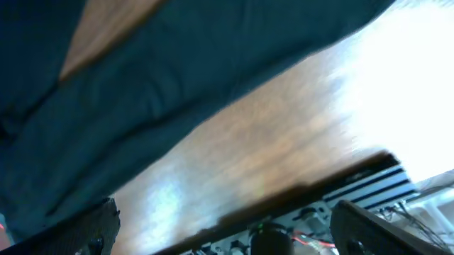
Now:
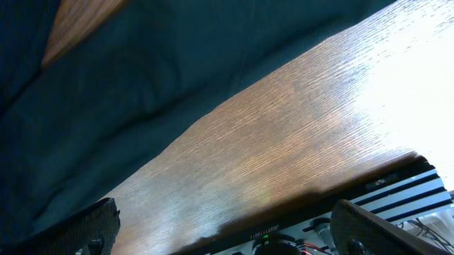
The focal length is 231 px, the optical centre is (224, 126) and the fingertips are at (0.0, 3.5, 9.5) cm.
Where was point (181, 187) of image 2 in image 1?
[184, 184]
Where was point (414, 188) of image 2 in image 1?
[385, 181]
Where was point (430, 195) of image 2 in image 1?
[398, 186]
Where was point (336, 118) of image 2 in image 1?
[319, 122]
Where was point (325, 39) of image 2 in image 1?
[307, 57]
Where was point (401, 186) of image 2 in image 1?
[375, 179]
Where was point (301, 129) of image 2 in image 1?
[289, 132]
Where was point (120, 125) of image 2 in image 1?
[129, 129]
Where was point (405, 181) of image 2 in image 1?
[377, 175]
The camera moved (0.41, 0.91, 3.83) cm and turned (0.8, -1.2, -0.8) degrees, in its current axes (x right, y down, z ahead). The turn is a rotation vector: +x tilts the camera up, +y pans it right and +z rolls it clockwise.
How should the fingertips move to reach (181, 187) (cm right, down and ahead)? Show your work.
Same point in image 1: (184, 184)
Lens distortion: small
Corrected for the turn = (184, 184) rotated by (-0.8, 1.2, 0.8) degrees = (188, 187)
Shift in x = 188 − 181 = 7 px, too small to triangulate
Depth by eye ≈ 32.2 cm
Right of the camera = (x − centre x) × depth ÷ focal length = (181 − 224) × 32.2 ÷ 231 = -6.0 cm
Down from the camera = (y − centre y) × depth ÷ focal length = (187 − 126) × 32.2 ÷ 231 = 8.5 cm
Offset = (right, down, depth) − fingertips = (-6.0, 8.5, 32.2) − (0.0, 3.5, 9.5) = (-6.0, 5.0, 22.7) cm
Between the fingers? no
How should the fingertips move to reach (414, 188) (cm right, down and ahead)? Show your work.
Same point in image 1: (385, 181)
Lens distortion: small
Corrected for the turn = (385, 181) rotated by (-0.8, 1.2, 0.8) degrees = (392, 188)
Shift in x = 392 − 414 = -22 px
Pixels from centre = 392 − 224 = 168 px
Depth = (focal length × move right − pixels from centre × move ahead) ÷ shift = (231 × 0.41 − 168 × 3.83) ÷ (-22) = (94.71 − 643.44) ÷ (-22) = -548.73 ÷ (-22) = 24.9 cm
Right of the camera ≈ 20.7 cm
Down from the camera ≈ 6.8 cm
Offset = (right, down, depth) − fingertips = (20.7, 6.8, 24.9) − (0.0, 3.5, 9.5) = (20.7, 3.3, 15.4) cm
Between the fingers? no
